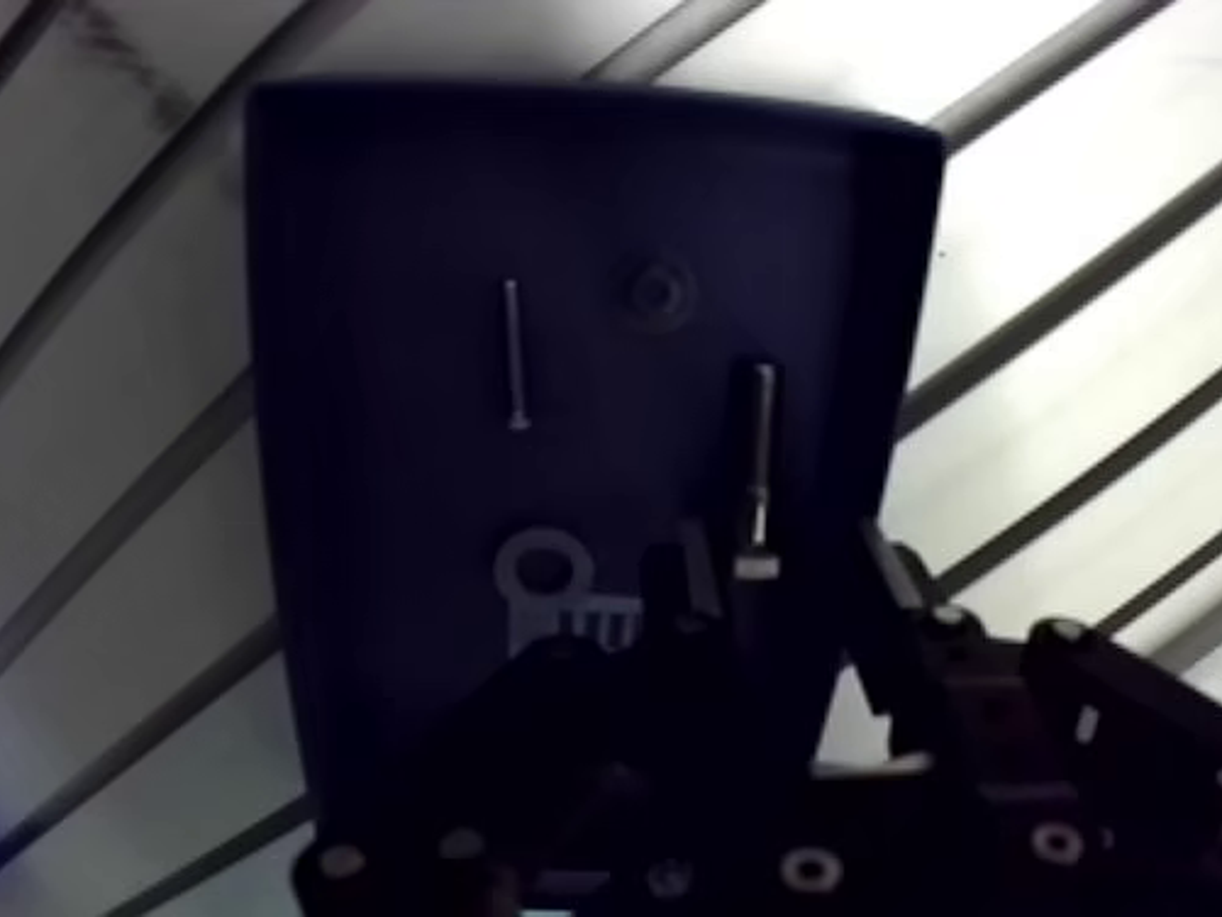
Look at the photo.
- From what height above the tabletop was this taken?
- 19.2 centimeters
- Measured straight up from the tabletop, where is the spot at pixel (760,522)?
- 1.8 centimeters
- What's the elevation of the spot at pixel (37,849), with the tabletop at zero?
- 0.0 centimeters
